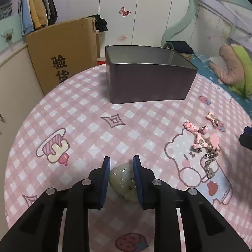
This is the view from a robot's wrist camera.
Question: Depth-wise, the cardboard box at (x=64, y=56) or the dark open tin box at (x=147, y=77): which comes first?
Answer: The dark open tin box

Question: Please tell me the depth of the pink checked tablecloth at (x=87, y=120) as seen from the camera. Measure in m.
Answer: Approximately 0.165 meters

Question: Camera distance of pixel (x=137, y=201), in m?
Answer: Approximately 0.105 meters

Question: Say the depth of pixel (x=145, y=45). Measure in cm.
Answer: Approximately 126.3 centimeters

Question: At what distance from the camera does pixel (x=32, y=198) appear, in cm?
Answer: Approximately 9.0 centimeters

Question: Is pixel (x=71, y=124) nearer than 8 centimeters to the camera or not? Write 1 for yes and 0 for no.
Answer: 0

